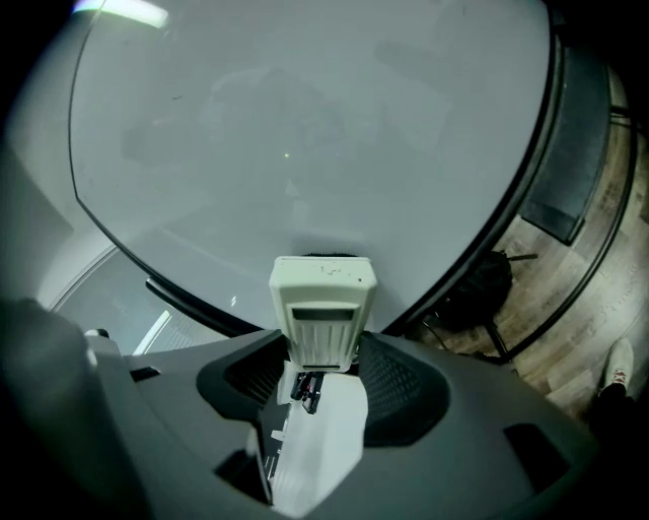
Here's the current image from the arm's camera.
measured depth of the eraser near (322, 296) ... 71mm.
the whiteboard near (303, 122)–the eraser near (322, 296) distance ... 84mm.
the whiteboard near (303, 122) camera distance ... 58mm.
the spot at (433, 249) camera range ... 83mm.
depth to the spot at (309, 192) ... 77mm.
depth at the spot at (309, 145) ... 64mm.
